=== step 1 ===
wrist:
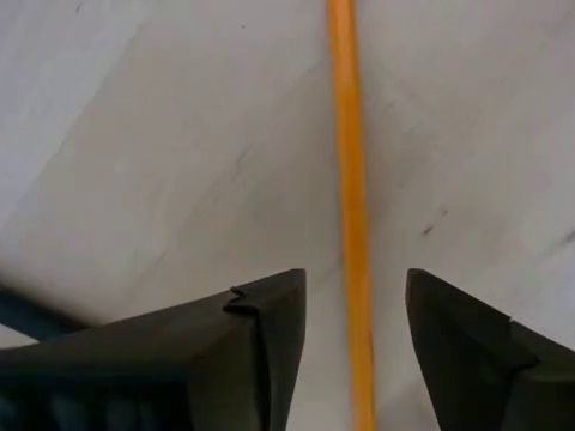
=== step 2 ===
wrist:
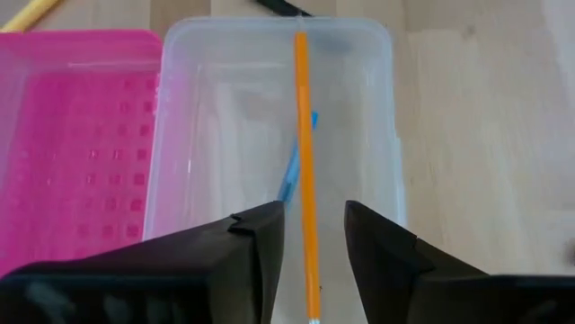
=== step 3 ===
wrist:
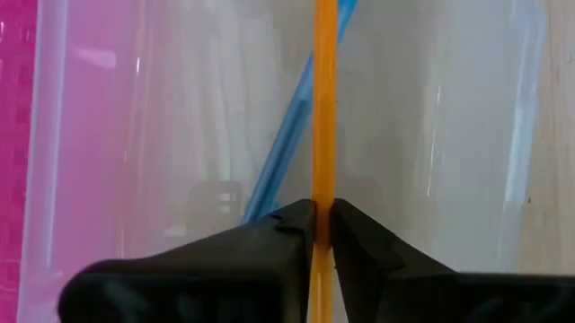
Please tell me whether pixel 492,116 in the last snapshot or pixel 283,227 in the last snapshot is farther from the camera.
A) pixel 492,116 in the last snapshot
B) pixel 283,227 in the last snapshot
A)
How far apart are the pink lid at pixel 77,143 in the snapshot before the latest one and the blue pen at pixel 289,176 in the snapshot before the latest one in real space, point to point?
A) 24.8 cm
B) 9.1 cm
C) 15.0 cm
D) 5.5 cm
C)
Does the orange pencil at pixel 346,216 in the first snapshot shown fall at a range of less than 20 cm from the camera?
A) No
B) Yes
B)
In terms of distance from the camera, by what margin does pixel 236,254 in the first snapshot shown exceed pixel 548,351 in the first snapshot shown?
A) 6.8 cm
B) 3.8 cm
A)
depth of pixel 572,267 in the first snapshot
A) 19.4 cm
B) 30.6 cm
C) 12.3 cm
C)
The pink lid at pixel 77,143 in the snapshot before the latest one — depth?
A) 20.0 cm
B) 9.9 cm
A)
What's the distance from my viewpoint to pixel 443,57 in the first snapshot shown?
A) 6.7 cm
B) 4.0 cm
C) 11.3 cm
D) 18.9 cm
C)
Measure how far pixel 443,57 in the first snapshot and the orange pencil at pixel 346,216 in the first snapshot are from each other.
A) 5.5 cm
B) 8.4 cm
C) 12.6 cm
A)
